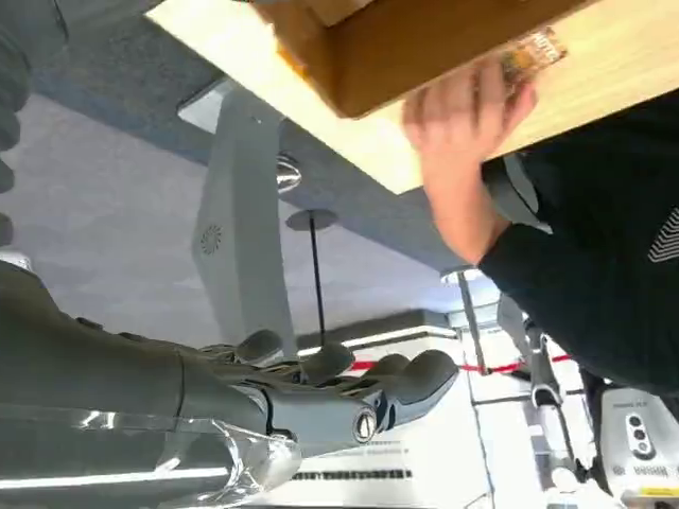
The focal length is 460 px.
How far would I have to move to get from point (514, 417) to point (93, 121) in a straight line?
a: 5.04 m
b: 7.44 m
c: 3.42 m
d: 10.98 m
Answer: a
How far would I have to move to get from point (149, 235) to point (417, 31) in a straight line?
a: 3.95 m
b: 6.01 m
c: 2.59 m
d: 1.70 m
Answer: c
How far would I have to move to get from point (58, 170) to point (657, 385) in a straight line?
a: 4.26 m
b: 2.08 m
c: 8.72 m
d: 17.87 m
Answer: b
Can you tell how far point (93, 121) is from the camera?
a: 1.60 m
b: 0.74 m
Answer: a
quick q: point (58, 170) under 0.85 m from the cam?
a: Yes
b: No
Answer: b
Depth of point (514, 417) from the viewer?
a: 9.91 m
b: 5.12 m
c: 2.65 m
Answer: b
